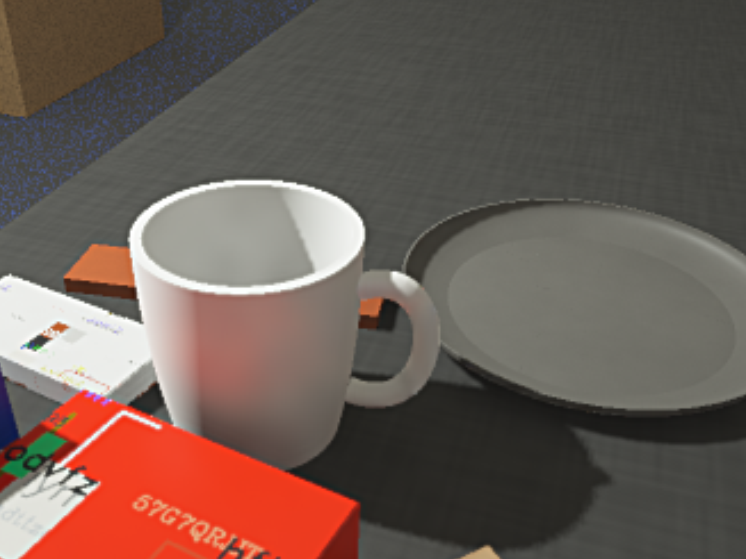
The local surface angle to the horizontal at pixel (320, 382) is 85°.
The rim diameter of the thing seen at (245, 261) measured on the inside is 7.4 centimeters.
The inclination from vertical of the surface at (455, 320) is 83°.
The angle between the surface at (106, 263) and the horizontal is 0°.
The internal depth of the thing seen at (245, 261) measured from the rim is 8.3 centimeters.
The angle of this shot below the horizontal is 32°.
